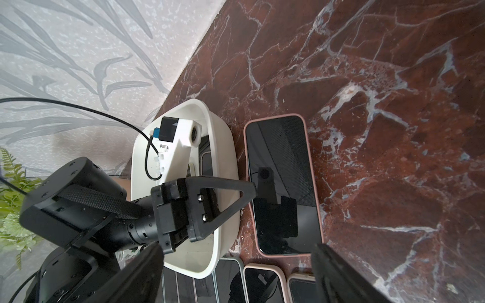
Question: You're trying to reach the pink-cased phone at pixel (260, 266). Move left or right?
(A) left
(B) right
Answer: B

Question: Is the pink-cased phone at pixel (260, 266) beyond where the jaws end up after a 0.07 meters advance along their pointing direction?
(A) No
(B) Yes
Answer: B

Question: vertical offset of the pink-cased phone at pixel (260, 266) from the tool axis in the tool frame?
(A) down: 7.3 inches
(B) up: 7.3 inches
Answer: A

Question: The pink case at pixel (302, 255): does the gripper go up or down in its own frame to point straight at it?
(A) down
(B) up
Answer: A

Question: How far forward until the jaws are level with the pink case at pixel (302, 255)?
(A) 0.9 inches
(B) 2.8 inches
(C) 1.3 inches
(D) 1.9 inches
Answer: B

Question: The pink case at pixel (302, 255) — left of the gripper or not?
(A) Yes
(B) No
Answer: B

